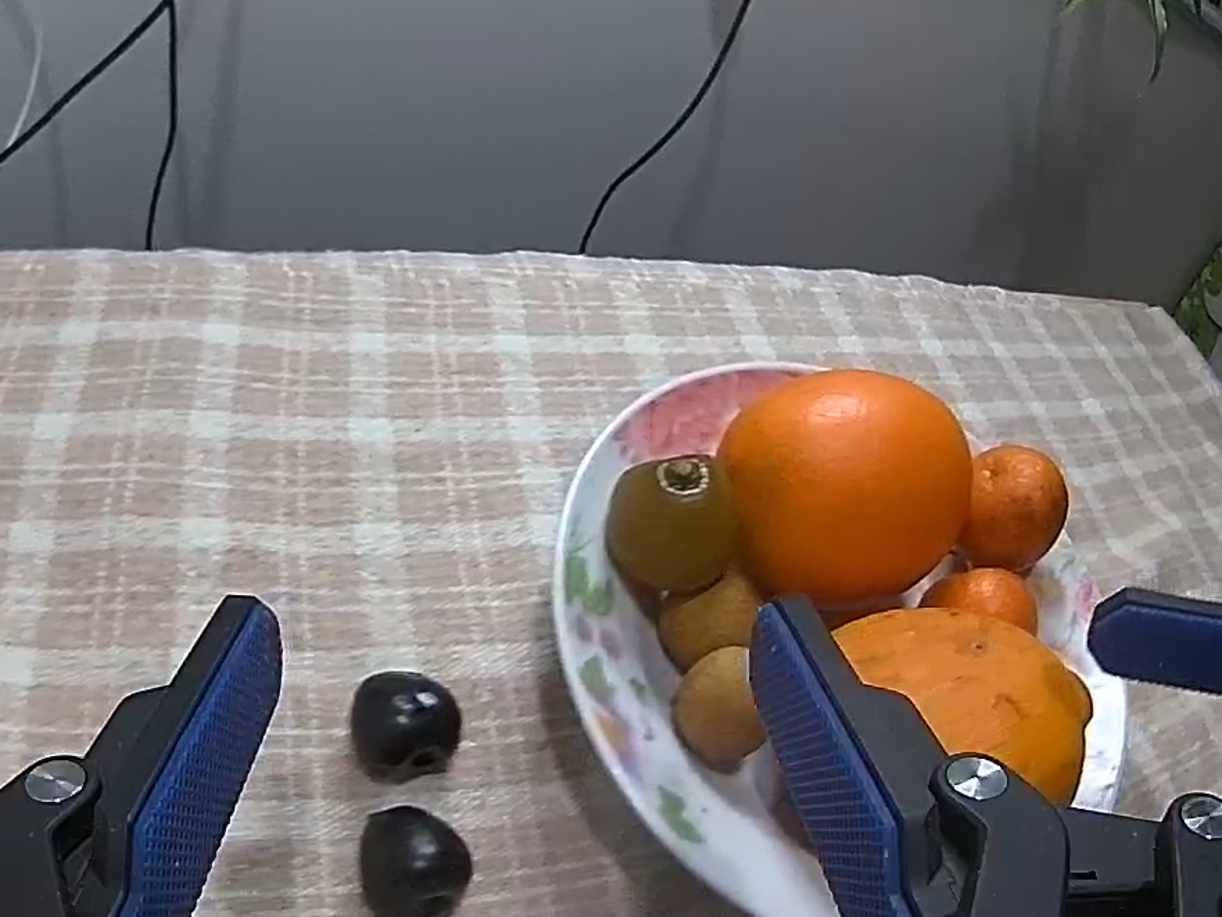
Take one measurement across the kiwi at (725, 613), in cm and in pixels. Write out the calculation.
Actual span ≈ 2.7 cm
Opposite edges: (664, 646), (760, 596)
Span in the image = √((760 − 664)² + (646 − 596)²) = 108 px
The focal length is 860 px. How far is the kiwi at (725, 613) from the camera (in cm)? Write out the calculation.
Distance from the camera = focal length × actual span / span in the image = 860 × 2.7 / 108 = 21.5 cm
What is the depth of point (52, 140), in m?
0.39
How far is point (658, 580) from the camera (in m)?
0.20
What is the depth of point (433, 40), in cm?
40.6
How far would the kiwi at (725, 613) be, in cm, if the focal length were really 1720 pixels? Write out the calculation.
Distance from the camera = focal length × actual span / span in the image = 1720 × 2.7 / 108 = 43.0 cm
